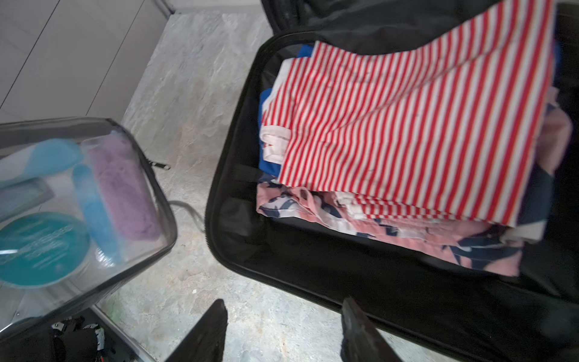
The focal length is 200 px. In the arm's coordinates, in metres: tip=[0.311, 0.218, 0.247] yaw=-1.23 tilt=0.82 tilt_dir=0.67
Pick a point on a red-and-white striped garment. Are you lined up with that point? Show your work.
Red-and-white striped garment: pixel (413, 128)
Spot straight below the gripper: (326, 276)
Gap right in the picture ~ 0.112 m
Gap up in the picture ~ 0.146 m
Picture right, in the arm's axes = (cos(yaw), sin(yaw)) = (cos(-1.23), sin(-1.23)) = (0.334, -0.942)
Picture up, in the arm's axes = (-sin(yaw), cos(yaw)) = (0.942, 0.334)
Move = gap right * picture right + gap up * picture up = 0.112 * (0.334, -0.942) + 0.146 * (0.942, 0.334) = (0.175, -0.057) m
Goal = tip + move = (0.311, 0.218) + (0.175, -0.057) = (0.486, 0.161) m
Distance to move = sqrt(0.175**2 + (-0.057)**2) = 0.184 m
Lined up (within 0.02 m)? 0.184 >= 0.02, so no
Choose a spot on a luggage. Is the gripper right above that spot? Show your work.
Luggage: pixel (479, 315)
Spot straight below the gripper: (326, 276)
Gap right in the picture ~ 0.158 m
Gap up in the picture ~ -0.031 m
Picture right, in the arm's axes = (cos(yaw), sin(yaw)) = (cos(-1.23), sin(-1.23)) = (0.334, -0.942)
Picture up, in the arm's axes = (-sin(yaw), cos(yaw)) = (0.942, 0.334)
Move = gap right * picture right + gap up * picture up = 0.158 * (0.334, -0.942) + (-0.031) * (0.942, 0.334) = (0.024, -0.159) m
Goal = tip + move = (0.311, 0.218) + (0.024, -0.159) = (0.335, 0.059) m
Distance to move = sqrt(0.024**2 + (-0.159)**2) = 0.161 m
Lined up (within 0.02 m)? 0.161 >= 0.02, so no
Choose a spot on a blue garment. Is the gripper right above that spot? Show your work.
Blue garment: pixel (270, 167)
Spot straight below the gripper: (326, 276)
Gap right in the picture ~ -0.069 m
Gap up in the picture ~ 0.146 m
Picture right, in the arm's axes = (cos(yaw), sin(yaw)) = (cos(-1.23), sin(-1.23)) = (0.334, -0.942)
Picture up, in the arm's axes = (-sin(yaw), cos(yaw)) = (0.942, 0.334)
Move = gap right * picture right + gap up * picture up = -0.069 * (0.334, -0.942) + 0.146 * (0.942, 0.334) = (0.114, 0.114) m
Goal = tip + move = (0.311, 0.218) + (0.114, 0.114) = (0.425, 0.332) m
Distance to move = sqrt(0.114**2 + 0.114**2) = 0.161 m
Lined up (within 0.02 m)? 0.161 >= 0.02, so no
